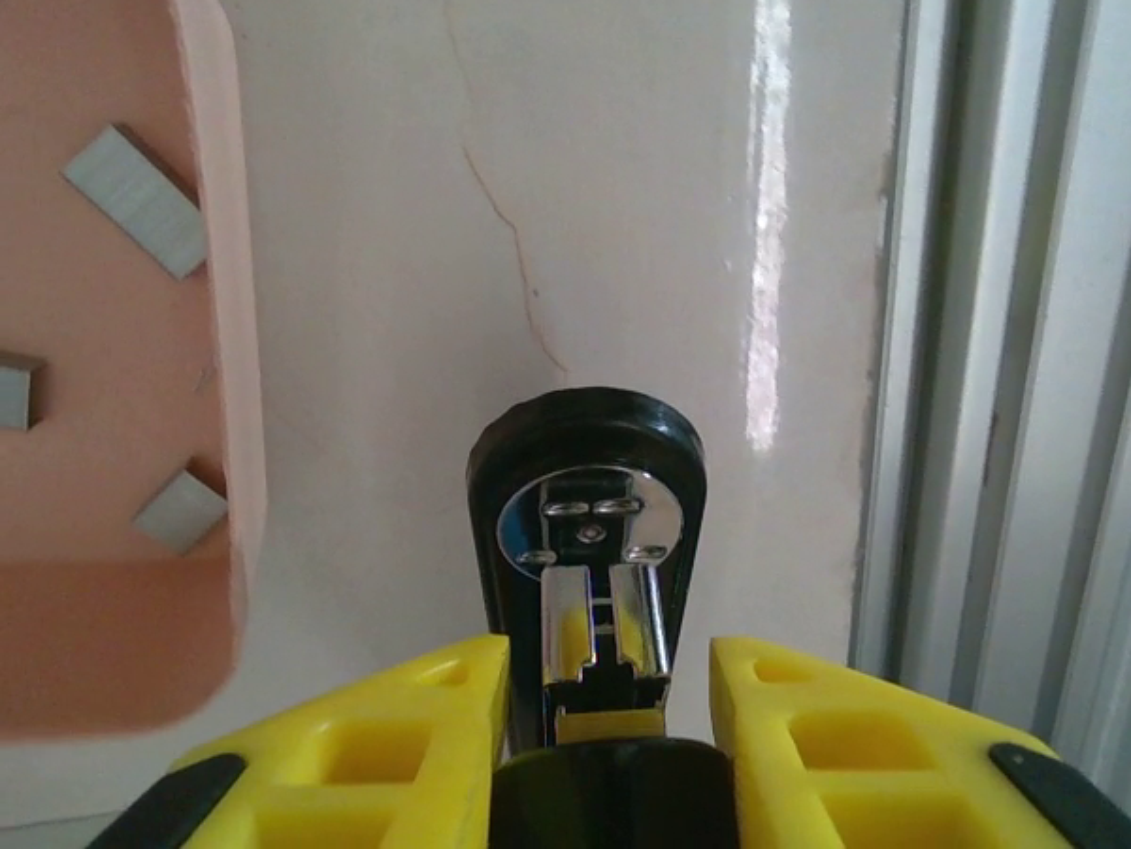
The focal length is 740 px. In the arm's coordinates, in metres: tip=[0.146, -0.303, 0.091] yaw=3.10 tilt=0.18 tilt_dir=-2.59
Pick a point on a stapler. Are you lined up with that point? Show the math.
Stapler: pixel (589, 463)
Where the gripper would land: (616, 671)
Error right in the image ≈ -0.002 m
Error up in the image ≈ 0.024 m
Image right, in the arm's axes = (cos(yaw), sin(yaw)) = (cos(3.10), sin(3.10)) = (-0.999, 0.042)
Image up, in the arm's axes = (-sin(yaw), cos(yaw)) = (-0.042, -0.999)
Move = error right × image right + error up × image up = -0.002 × (-0.999, 0.042) + 0.024 × (-0.042, -0.999) = (0.001, -0.024) m
Target = tip + move = (0.146, -0.303) + (0.001, -0.024) = (0.147, -0.327) m
Distance to move = √(0.001² + (-0.024)²) = 0.024 m
Lined up (within 0.02 m)? 0.024 ≥ 0.02, so no
